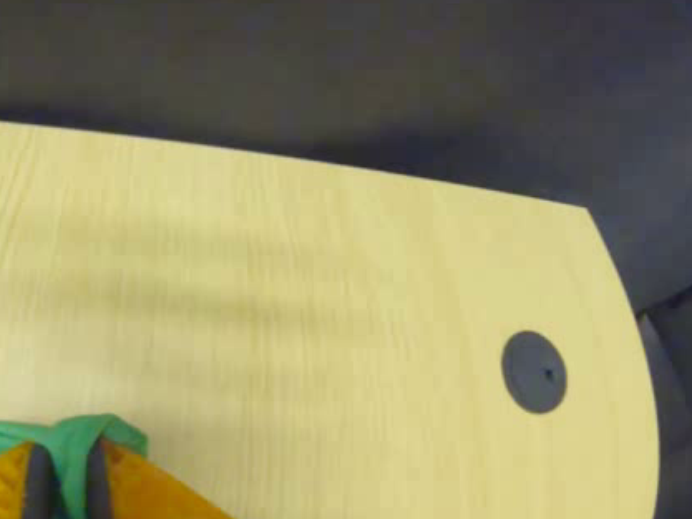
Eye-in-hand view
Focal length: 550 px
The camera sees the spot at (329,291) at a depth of 257 mm.
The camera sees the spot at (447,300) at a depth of 288 mm.
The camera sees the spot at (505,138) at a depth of 341 mm.
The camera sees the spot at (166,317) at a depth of 211 mm.
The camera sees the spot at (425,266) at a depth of 297 mm.
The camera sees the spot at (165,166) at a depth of 262 mm.
